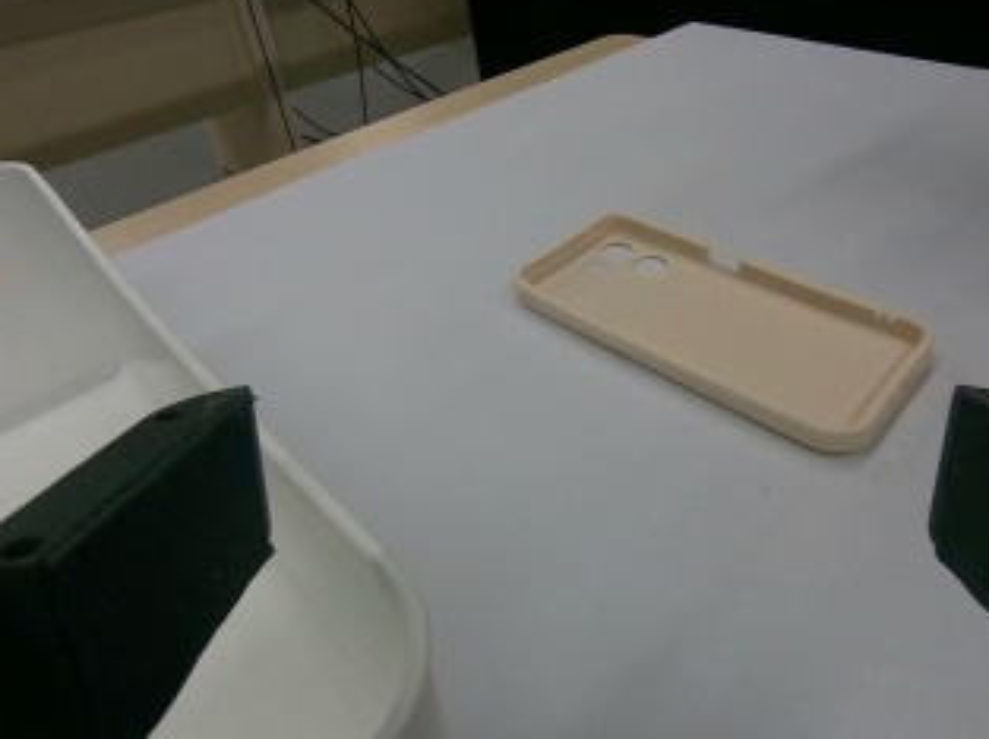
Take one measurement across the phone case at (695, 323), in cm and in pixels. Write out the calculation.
Physical size ≈ 17.5 cm
Endpoints: (533, 264), (904, 399)
Size in pixels = √((904 - 533)² + (399 - 264)²) = 395 px
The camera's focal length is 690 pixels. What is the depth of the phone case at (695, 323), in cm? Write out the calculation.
Distance = focal length × physical size / size in pixels = 690 × 17.5 / 395 = 30.6 cm
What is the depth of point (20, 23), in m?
1.30
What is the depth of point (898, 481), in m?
0.23
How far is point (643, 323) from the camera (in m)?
0.31
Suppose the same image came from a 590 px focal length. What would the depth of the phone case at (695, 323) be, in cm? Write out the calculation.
Distance = focal length × physical size / size in pixels = 590 × 17.5 / 395 = 26.1 cm
